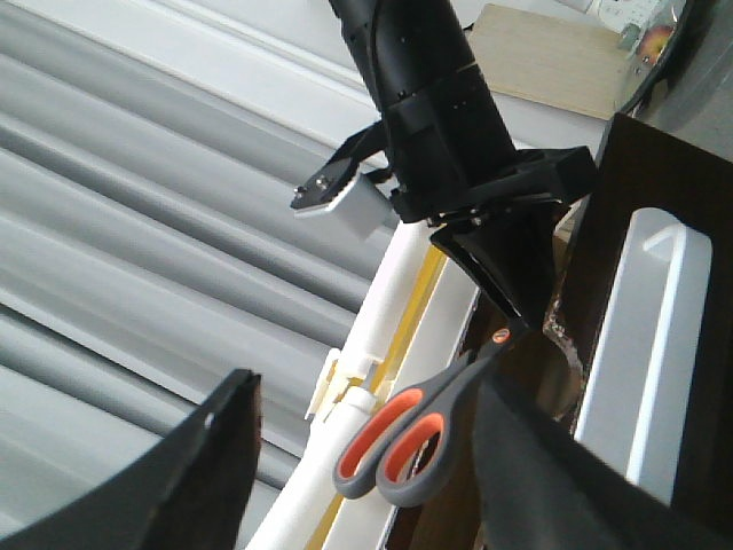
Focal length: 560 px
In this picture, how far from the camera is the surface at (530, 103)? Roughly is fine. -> 124 cm
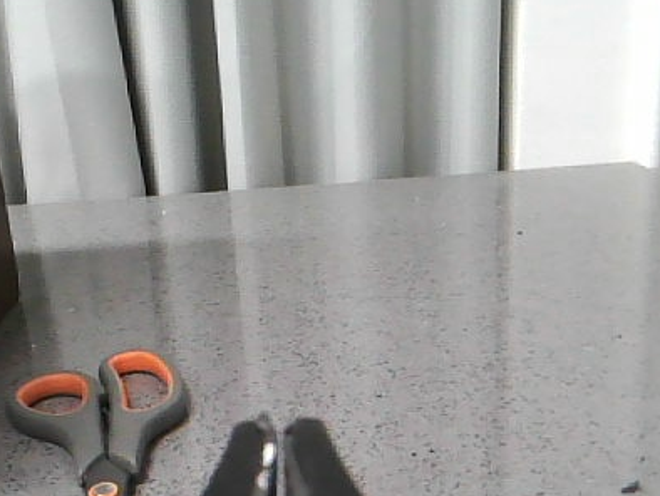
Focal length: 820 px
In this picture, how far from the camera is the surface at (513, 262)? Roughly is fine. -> 54 cm
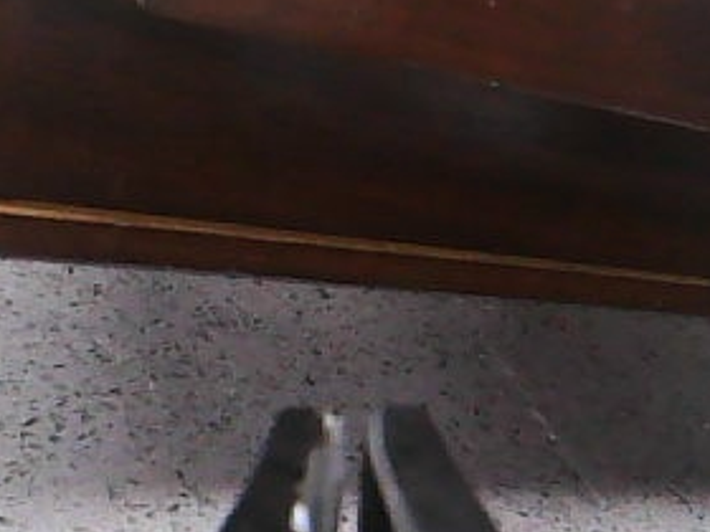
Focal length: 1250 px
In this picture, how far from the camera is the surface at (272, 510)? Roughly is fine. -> 9 cm
